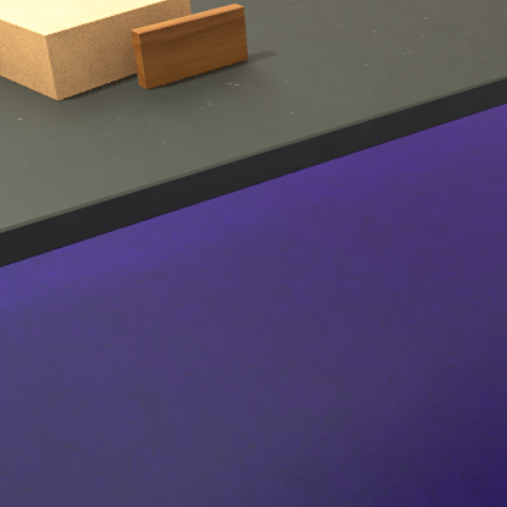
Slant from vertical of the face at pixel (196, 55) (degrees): 0°
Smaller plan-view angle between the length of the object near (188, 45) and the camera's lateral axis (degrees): 36°
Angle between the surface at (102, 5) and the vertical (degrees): 90°
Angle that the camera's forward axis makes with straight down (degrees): 58°
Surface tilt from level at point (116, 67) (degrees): 90°
